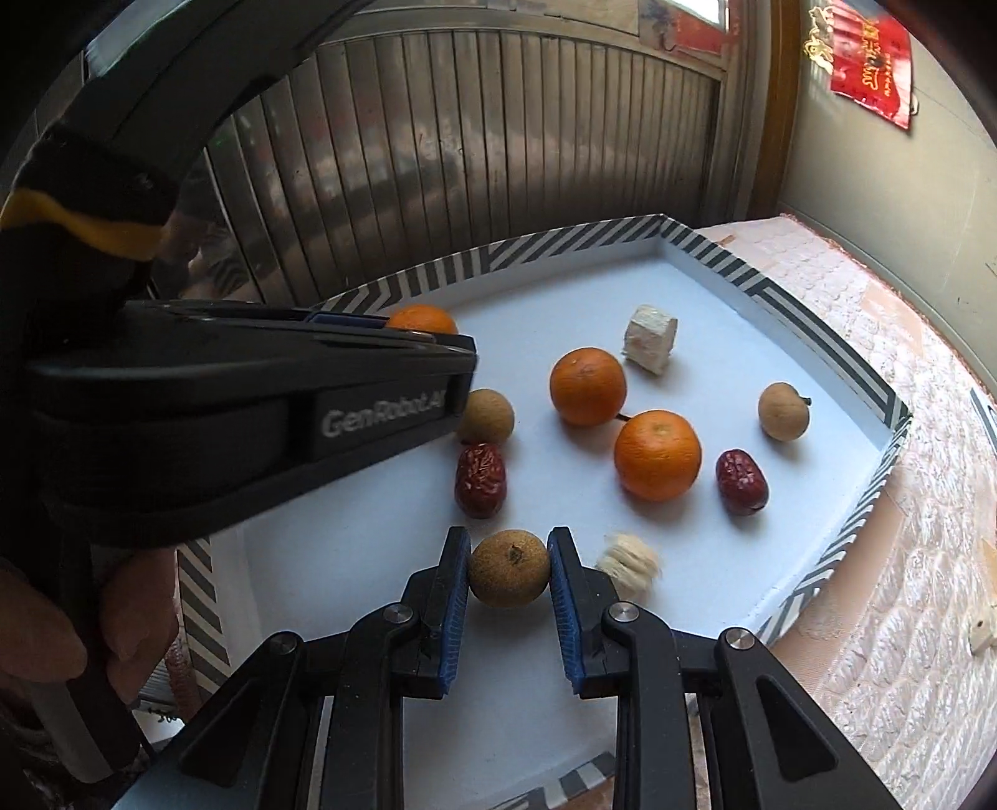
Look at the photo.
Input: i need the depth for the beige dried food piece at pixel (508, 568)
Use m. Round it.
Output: 0.10 metres.
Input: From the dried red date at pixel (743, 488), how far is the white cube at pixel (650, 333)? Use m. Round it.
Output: 0.08 metres.
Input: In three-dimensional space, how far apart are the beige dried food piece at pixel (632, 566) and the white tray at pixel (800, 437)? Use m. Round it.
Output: 0.13 metres.
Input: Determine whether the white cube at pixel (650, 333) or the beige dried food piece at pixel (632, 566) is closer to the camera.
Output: The beige dried food piece.
